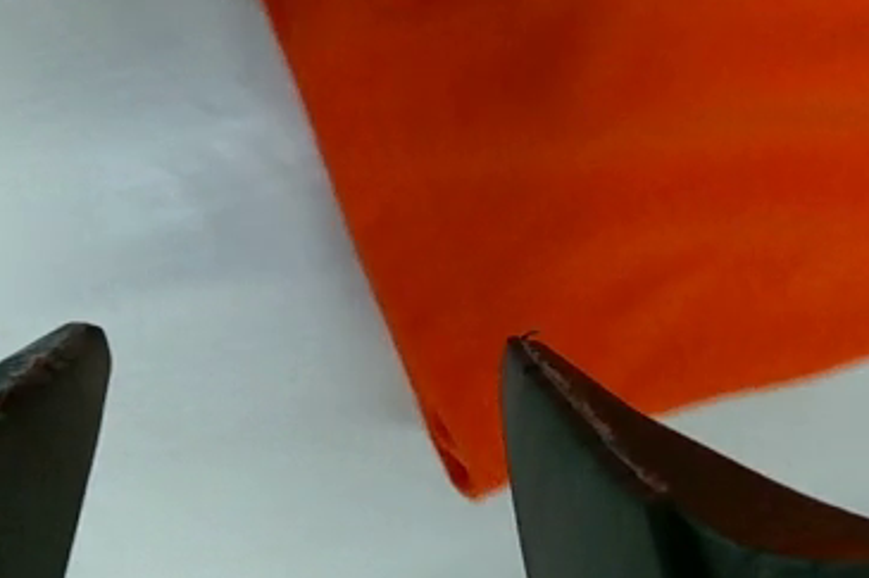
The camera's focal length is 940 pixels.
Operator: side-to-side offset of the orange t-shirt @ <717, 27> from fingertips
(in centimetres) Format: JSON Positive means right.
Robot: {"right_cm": 8.1}
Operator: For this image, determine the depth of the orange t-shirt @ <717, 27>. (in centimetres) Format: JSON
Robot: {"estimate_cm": 18.3}
